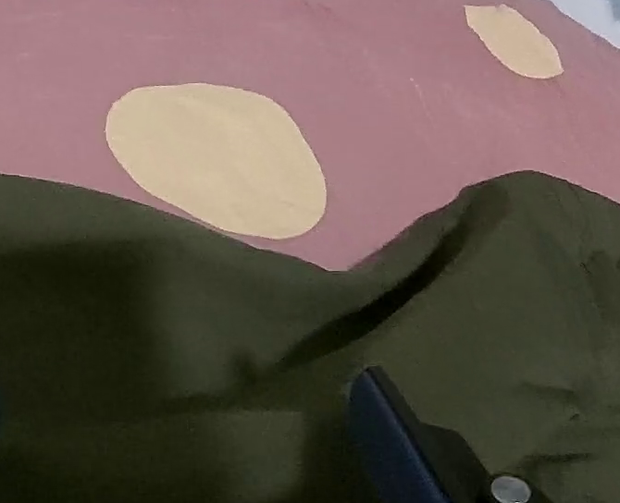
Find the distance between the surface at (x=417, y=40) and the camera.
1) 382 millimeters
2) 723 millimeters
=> 1)
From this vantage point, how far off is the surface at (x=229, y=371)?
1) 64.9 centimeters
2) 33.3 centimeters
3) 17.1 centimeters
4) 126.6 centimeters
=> 3)
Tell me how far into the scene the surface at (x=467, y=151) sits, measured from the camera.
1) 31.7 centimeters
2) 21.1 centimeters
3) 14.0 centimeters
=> 1)
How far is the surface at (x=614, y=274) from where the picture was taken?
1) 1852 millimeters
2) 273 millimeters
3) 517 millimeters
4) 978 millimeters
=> 2)
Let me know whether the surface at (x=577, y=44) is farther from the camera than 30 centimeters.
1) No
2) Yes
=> 2)
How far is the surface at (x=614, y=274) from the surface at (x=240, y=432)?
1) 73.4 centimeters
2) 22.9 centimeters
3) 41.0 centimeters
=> 2)
